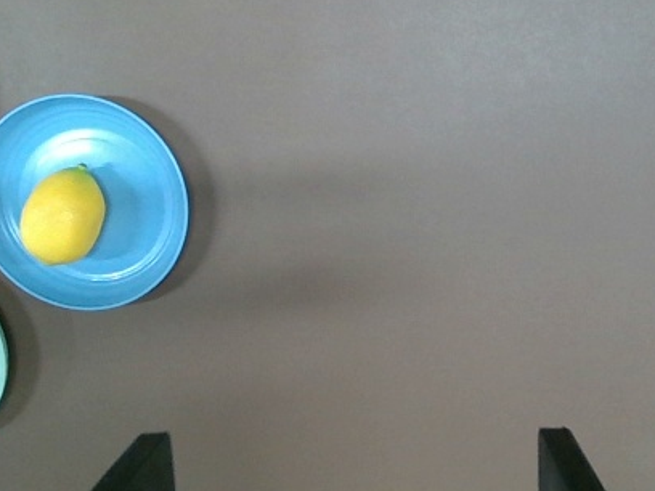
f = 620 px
What is the Euclidean distance between the blue plate at x=145, y=170 and the lemon at x=63, y=214? Answer: approx 82 mm
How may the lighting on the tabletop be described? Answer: The lighting is soft and somewhat uneven, with diffuse shadows on the tabletop.
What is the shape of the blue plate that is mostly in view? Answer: Round
Along the viewing direction, how far away is the blue plate at x=145, y=170? Answer: Depth: 585 mm.
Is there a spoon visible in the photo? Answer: No, there is not.
